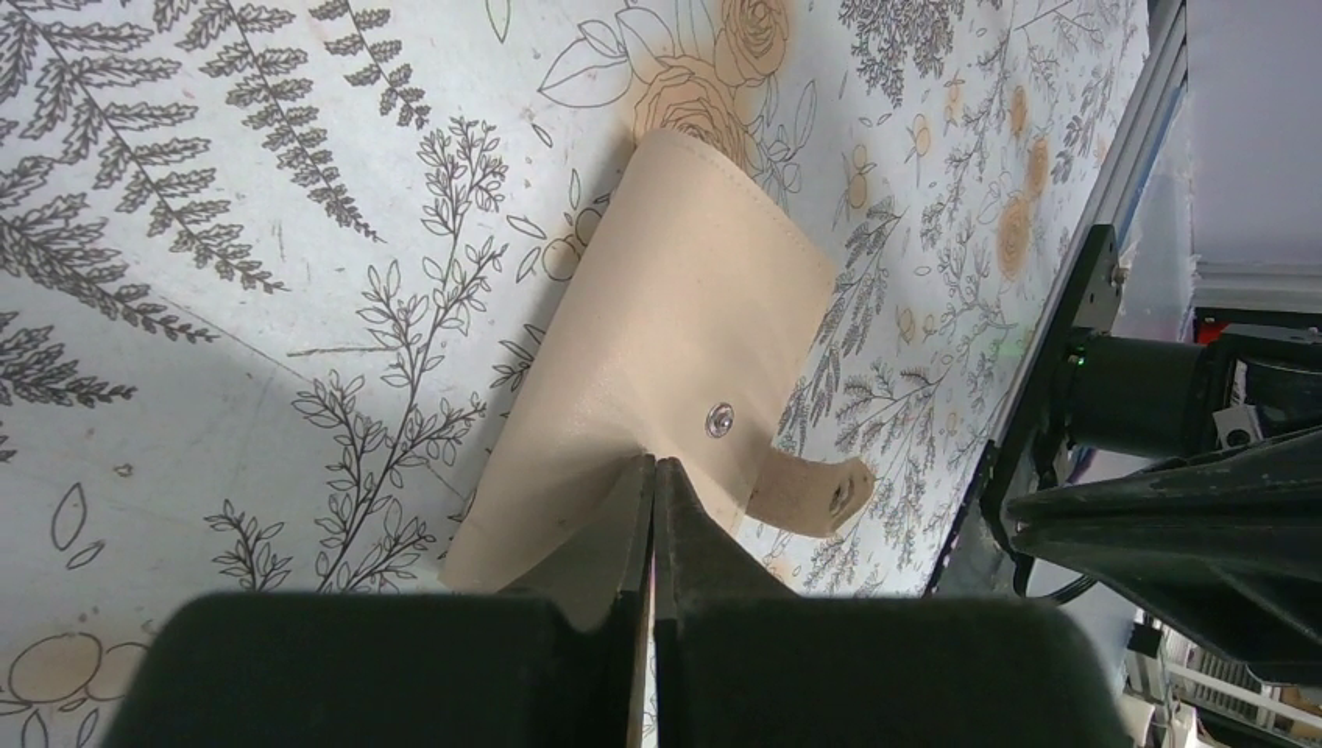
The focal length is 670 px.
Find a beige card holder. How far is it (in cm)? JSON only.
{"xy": [677, 343], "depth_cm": 15.0}
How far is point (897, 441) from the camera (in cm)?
26.6
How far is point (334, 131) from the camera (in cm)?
11.0
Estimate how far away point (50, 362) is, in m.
0.090
